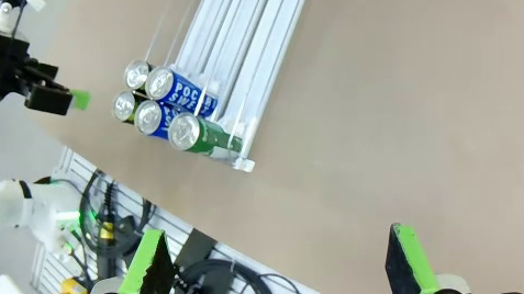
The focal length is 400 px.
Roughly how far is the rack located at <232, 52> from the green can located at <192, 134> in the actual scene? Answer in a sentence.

The rack located at <232, 52> and the green can located at <192, 134> are 218 mm apart.

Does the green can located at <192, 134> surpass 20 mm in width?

yes

